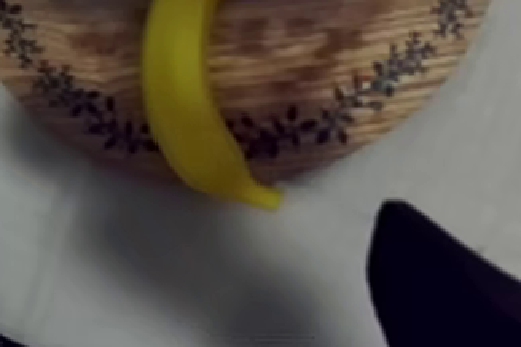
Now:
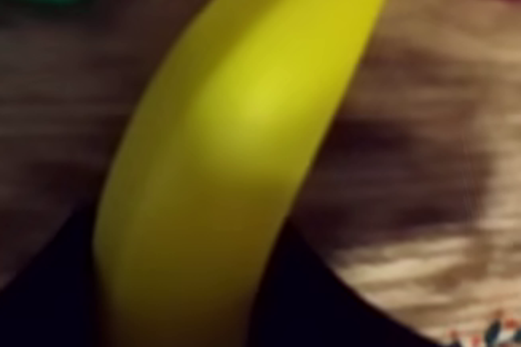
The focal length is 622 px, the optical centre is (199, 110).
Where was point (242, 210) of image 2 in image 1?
out of view
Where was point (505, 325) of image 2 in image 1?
[363, 78]
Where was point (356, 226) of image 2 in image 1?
[270, 27]
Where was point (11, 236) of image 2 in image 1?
[121, 44]
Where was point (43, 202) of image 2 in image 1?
[136, 26]
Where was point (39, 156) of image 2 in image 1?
[135, 5]
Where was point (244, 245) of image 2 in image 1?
out of view
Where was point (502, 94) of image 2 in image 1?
out of view
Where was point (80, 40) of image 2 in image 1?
out of view
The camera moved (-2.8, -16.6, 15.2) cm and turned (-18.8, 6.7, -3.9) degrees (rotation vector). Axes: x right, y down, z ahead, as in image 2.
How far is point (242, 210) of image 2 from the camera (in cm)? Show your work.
In image 1: out of view, so can't triangulate
Depth ≈ 9.2 cm
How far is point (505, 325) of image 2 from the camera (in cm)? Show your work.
In image 1: (363, 78)
Lens distortion: too large to triangulate
Depth ≈ 14.1 cm
